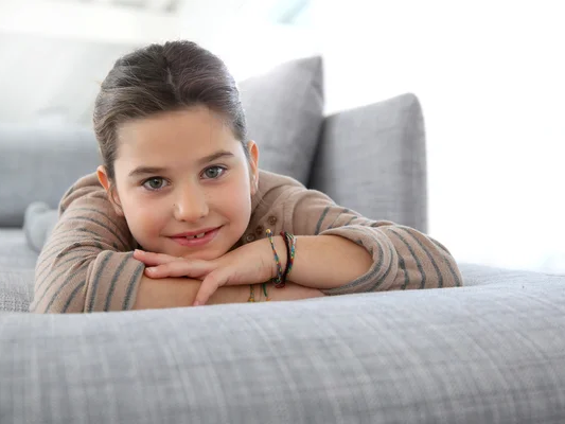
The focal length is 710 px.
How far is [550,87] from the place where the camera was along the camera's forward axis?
2.28m

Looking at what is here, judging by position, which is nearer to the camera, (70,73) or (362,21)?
(362,21)

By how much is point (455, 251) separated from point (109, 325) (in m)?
2.48

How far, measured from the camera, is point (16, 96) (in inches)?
217

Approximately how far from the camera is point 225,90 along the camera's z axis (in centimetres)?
106

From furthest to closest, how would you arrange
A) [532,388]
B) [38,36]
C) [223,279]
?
[38,36], [223,279], [532,388]

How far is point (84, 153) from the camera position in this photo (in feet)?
8.70

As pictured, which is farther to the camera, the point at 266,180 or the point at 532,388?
the point at 266,180

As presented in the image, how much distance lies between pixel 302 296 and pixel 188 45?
459 millimetres

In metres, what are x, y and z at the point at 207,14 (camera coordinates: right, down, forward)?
(-0.54, -1.43, 5.11)

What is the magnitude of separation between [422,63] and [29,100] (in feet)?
12.2

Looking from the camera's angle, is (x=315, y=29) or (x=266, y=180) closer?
(x=266, y=180)

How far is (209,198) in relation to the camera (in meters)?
0.97

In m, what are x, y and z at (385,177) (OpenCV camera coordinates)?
(0.23, -0.08, 1.55)

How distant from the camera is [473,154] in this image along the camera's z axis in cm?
274

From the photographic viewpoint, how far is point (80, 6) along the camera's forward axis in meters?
5.35

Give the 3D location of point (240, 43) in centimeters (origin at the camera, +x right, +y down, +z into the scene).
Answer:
(-27, -108, 454)

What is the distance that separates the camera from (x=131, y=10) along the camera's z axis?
5535 mm

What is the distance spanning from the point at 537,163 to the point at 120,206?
186cm

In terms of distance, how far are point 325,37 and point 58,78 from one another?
280cm

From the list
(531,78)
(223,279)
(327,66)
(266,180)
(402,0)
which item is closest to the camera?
(223,279)

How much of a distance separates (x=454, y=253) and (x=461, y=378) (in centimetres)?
243

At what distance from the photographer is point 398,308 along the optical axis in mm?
650
